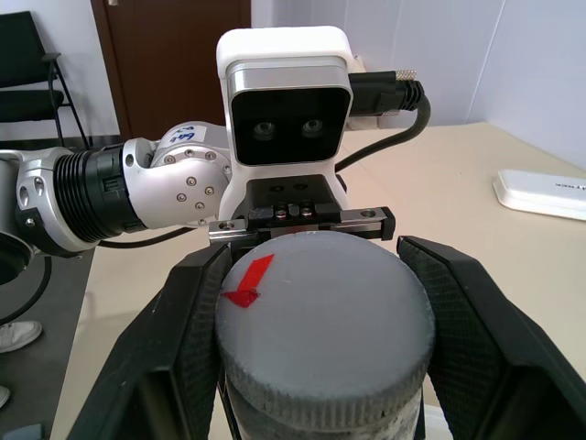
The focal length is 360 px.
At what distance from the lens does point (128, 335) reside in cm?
6.3

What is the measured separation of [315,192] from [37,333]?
4.415 ft

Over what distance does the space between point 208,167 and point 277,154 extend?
0.072 m

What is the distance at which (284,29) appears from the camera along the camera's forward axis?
12.3 centimetres

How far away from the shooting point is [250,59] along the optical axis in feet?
0.392

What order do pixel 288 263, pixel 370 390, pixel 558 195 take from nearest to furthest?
pixel 370 390 < pixel 288 263 < pixel 558 195

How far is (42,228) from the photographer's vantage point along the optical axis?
21.2cm

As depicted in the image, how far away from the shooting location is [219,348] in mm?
73

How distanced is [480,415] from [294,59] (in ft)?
0.354

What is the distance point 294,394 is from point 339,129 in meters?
0.100

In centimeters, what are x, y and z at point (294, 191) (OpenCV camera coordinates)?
(0.3, -0.9, 14.8)

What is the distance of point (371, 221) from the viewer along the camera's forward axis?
0.475 ft

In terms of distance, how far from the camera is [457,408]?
2.74 inches

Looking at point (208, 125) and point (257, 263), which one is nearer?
point (257, 263)

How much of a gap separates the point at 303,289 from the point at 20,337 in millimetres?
1376

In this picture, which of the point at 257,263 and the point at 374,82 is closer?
the point at 257,263

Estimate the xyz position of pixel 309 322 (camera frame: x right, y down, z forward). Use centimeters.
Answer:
(0.4, 2.2, 7.3)

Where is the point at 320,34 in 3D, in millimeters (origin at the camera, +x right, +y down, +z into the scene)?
(11, -60, 125)

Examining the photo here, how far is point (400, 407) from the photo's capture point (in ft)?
0.222

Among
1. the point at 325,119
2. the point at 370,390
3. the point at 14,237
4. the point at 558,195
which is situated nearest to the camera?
the point at 370,390

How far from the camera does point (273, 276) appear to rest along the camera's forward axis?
0.275 ft

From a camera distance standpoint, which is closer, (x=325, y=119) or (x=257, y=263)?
(x=257, y=263)

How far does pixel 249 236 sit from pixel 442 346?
79 mm
